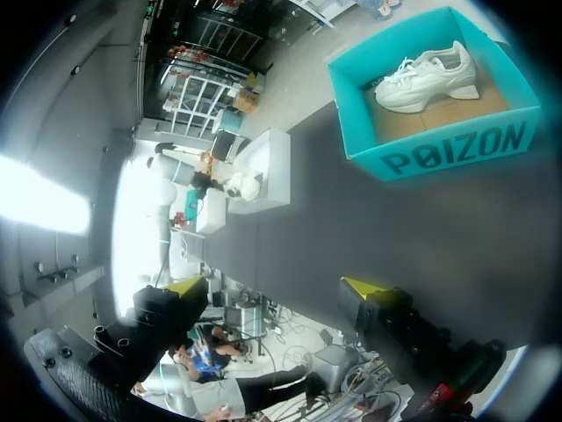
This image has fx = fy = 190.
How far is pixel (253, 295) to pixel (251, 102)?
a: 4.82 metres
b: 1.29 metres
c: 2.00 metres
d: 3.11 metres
d: 3.11 metres
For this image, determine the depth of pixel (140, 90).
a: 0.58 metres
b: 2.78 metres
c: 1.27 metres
b: 2.78 metres
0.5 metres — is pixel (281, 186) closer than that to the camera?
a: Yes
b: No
b: No
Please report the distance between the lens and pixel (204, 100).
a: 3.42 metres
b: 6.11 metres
a: 3.42 metres
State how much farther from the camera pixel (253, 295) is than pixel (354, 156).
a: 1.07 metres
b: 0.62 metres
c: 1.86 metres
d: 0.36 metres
c: 1.86 metres
